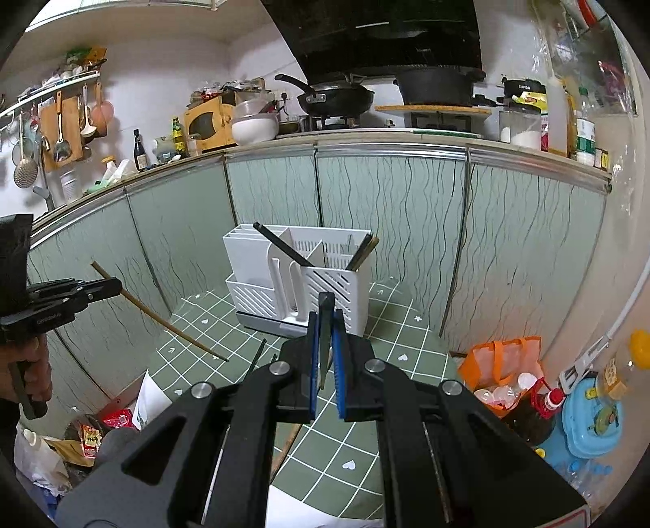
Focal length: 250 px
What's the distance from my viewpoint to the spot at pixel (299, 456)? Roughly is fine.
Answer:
25cm
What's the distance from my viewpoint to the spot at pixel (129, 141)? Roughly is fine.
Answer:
94cm
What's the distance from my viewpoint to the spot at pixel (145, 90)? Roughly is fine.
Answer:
90cm
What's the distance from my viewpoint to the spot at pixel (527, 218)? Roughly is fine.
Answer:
47cm
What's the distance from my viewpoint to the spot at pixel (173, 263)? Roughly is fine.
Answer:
84cm
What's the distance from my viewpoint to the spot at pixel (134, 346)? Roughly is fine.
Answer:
71cm
